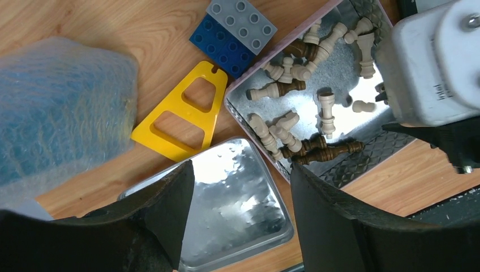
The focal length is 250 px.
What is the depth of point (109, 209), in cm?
7.8
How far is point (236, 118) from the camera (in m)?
0.257
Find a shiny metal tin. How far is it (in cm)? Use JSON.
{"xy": [239, 222], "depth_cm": 35.4}
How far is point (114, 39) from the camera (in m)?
0.266
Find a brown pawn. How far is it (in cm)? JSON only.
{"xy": [320, 155], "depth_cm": 30.3}
